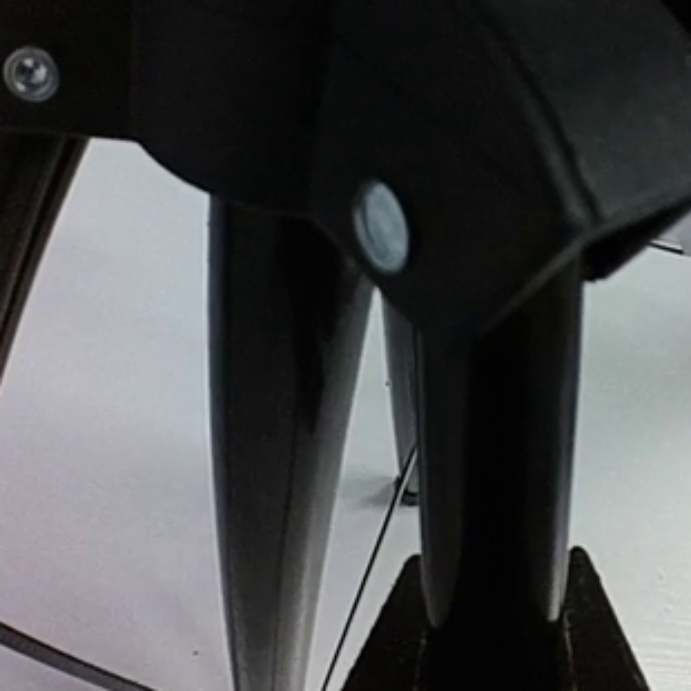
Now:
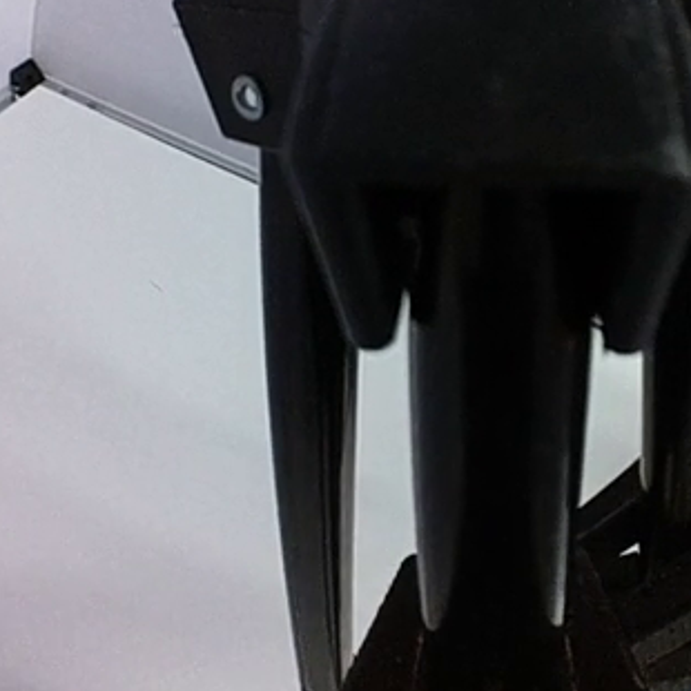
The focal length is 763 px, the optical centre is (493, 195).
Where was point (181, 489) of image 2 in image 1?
[55, 386]
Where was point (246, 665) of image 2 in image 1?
[100, 553]
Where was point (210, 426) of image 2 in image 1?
[90, 327]
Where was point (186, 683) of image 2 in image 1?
[38, 571]
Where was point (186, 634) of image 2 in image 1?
[43, 523]
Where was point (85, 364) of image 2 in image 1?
out of view
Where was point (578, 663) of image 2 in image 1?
on the gripper
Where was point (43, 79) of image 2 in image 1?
out of view
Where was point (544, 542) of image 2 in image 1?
on the gripper
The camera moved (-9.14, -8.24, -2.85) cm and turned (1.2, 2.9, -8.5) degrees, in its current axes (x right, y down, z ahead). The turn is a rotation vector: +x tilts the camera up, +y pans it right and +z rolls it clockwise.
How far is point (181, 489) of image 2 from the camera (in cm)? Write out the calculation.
In image 1: (55, 386)
Lens distortion: too large to triangulate
Depth by eye ~ 34.9 cm
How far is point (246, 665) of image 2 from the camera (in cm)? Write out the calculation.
In image 1: (100, 553)
Lens distortion: too large to triangulate
Depth by eye ~ 28.9 cm
